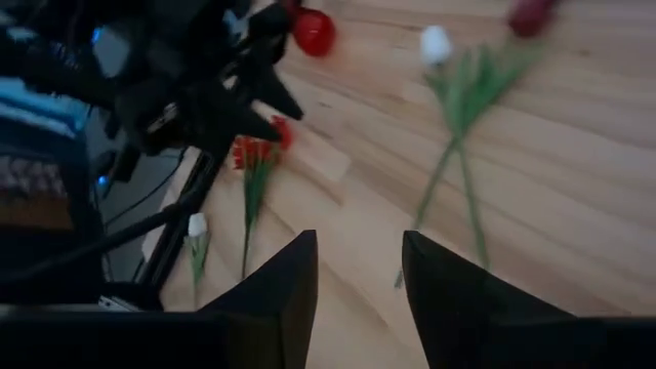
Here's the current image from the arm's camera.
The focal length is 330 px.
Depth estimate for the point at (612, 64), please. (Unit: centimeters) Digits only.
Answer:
28.2
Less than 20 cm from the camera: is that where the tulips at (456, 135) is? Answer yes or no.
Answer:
no
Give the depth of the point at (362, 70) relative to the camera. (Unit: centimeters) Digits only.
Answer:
48.1
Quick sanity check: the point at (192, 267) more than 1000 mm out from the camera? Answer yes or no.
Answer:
no
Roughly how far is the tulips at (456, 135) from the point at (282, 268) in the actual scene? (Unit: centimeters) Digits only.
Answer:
32.6
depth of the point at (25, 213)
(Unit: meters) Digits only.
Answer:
3.194
